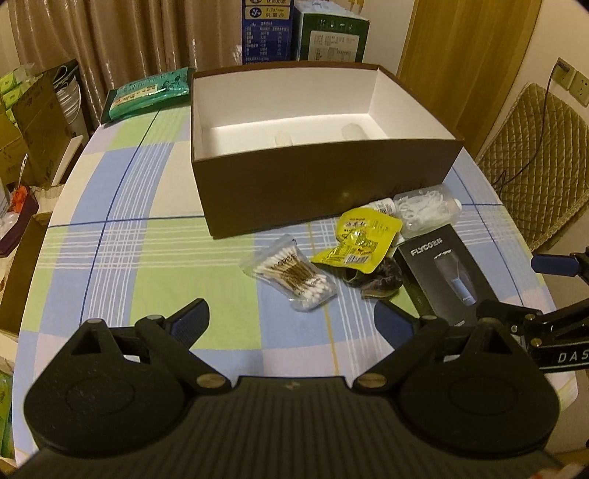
- Pixel (x=373, y=98) is how far from the camera? Answer in a sentence.
- The distance between the lens and pixel (x=373, y=98) is 46.9 centimetres.
- Depth reading at pixel (x=331, y=135)? Answer in a sentence.
- In this image, the depth of pixel (x=331, y=135) is roughly 44.7 centimetres.
- At what distance from the camera does pixel (x=375, y=48) appear? Answer in a sentence.
- The camera is separated from pixel (x=375, y=48) by 69.5 centimetres.
- In this image, which is closer: pixel (x=227, y=422) or pixel (x=277, y=72)? Answer in a sentence.
- Of pixel (x=227, y=422) and pixel (x=277, y=72), the shallower in depth is pixel (x=227, y=422).
